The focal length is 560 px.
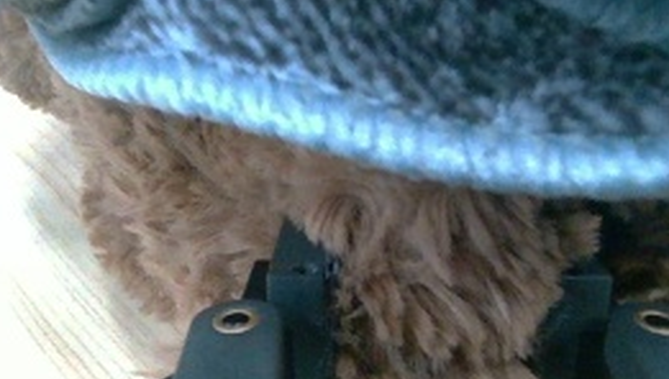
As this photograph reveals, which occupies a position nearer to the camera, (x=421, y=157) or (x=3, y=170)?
(x=421, y=157)

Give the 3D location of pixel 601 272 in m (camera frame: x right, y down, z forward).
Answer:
(0.038, 0.012, 0.076)

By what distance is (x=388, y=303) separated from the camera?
79 millimetres

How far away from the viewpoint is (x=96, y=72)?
8.1 centimetres

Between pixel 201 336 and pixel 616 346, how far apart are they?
51 mm

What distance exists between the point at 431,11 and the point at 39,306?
156 mm

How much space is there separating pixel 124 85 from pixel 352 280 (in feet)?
0.14

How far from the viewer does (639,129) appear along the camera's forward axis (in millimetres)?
60

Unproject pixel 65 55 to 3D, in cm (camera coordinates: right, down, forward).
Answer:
(-3.9, -2.0, 8.4)

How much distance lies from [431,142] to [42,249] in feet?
0.55

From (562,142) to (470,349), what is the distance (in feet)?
0.10

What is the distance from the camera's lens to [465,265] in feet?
0.26

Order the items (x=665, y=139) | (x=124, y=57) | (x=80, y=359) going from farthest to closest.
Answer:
1. (x=80, y=359)
2. (x=124, y=57)
3. (x=665, y=139)

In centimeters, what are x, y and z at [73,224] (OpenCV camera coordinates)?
(-9.2, 1.2, 20.2)

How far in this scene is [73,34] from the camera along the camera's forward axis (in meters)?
0.08

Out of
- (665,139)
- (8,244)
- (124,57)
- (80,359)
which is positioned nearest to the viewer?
(665,139)

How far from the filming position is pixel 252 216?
0.318 ft

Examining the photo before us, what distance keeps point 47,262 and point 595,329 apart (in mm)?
175

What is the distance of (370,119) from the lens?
6.9cm

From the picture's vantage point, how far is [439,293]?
3.07 inches

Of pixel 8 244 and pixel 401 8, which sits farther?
pixel 8 244

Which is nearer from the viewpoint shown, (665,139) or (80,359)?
(665,139)

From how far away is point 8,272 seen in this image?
190 millimetres
